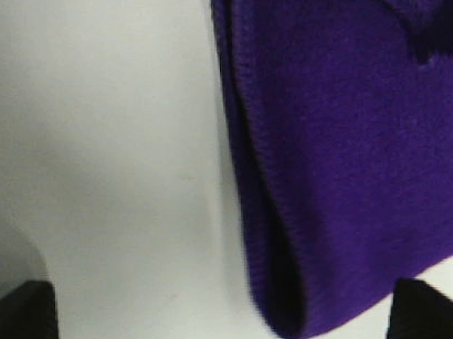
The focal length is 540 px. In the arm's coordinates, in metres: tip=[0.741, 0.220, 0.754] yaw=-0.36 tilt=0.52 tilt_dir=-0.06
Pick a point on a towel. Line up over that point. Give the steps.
Towel: at (398, 72)
Going straight down, the gripper lands at: (168, 276)
Offset right in the picture ≈ 0.076 m
Offset up in the picture ≈ 0.053 m
Picture right, in the arm's axes = (cos(yaw), sin(yaw)) = (cos(-0.36), sin(-0.36)) = (0.936, -0.352)
Picture up, in the arm's axes = (-sin(yaw), cos(yaw)) = (0.352, 0.936)
Move = offset right × picture right + offset up × picture up = 0.076 × (0.936, -0.352) + 0.053 × (0.352, 0.936) = (0.090, 0.023) m
New position = tip + move = (0.741, 0.220) + (0.090, 0.023) = (0.831, 0.243) m
Length of the move = √(0.090² + 0.023²) = 0.093 m
Lined up before the move (within 0.02 m)? 0.093 ≥ 0.02, so no
